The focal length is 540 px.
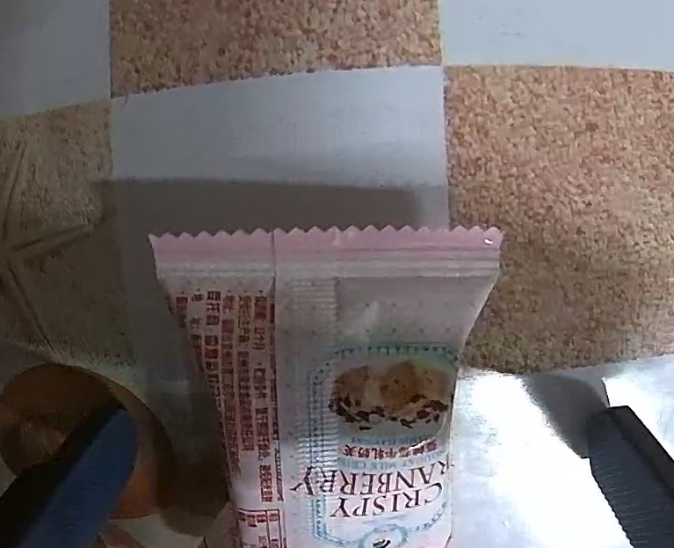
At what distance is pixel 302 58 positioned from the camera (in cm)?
11.0

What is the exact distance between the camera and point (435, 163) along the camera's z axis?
11.3 centimetres

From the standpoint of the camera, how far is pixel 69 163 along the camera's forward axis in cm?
11.4

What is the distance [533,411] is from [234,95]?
0.10 meters

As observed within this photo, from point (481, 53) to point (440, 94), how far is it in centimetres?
1.3

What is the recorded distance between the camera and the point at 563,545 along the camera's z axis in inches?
5.08

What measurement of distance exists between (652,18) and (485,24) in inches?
1.72

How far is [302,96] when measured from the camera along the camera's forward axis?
112mm

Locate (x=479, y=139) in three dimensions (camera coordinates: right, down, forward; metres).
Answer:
(0.031, -0.029, 0.112)

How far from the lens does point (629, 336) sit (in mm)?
117

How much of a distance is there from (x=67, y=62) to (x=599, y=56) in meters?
0.12

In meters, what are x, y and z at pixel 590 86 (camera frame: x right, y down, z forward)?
(0.057, -0.042, 0.108)

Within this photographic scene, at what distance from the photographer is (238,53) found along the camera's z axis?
0.361 ft

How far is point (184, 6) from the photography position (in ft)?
0.35

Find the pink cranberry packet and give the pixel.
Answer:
(332, 397)
